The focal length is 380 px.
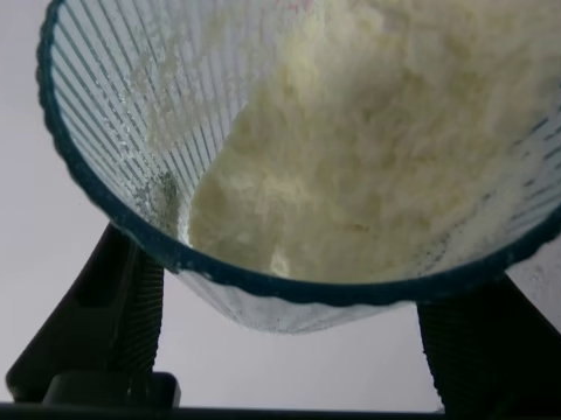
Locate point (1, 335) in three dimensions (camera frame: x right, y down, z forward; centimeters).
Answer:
(-29.5, 13.3, 37.5)

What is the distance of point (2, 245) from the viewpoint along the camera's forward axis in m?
0.342

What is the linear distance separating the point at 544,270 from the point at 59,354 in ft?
1.286

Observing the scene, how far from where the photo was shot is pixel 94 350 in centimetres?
7.0

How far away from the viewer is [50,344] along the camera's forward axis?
0.230ft

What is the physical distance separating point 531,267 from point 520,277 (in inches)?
1.18

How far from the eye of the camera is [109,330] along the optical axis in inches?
2.91

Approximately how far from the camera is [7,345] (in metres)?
0.382

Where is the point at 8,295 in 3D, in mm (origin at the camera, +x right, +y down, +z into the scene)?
(-277, 88, 361)

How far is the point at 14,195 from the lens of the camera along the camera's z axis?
0.331 metres

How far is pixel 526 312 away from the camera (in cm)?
8.5

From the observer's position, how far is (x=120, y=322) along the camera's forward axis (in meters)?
0.076

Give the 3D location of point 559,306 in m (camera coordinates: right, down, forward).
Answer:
(0.250, 0.087, 0.358)

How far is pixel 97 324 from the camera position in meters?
0.074
